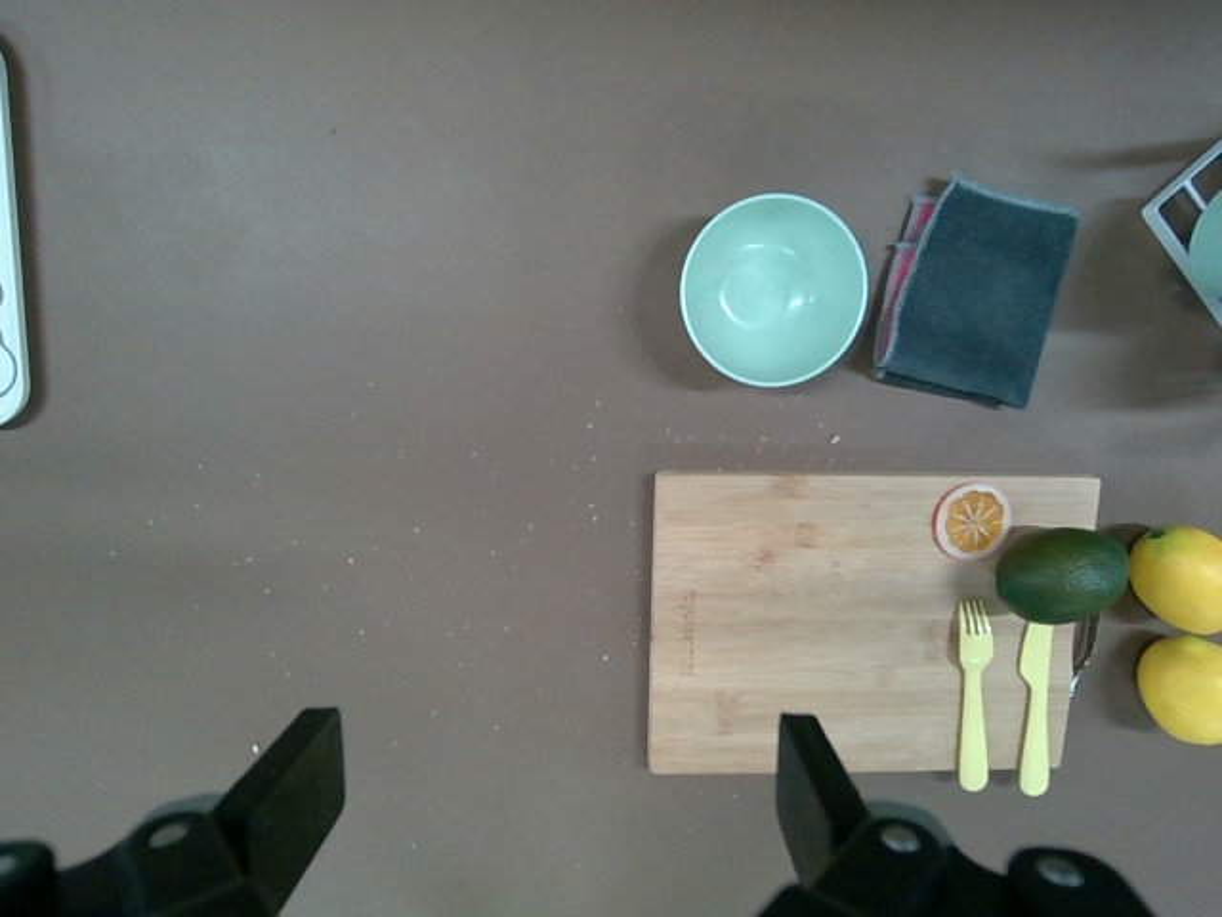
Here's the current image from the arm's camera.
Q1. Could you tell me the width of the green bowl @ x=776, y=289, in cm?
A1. The green bowl @ x=776, y=289: about 11.9 centimetres.

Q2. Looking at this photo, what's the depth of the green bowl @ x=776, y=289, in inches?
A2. The camera is 19.8 inches from the green bowl @ x=776, y=289.

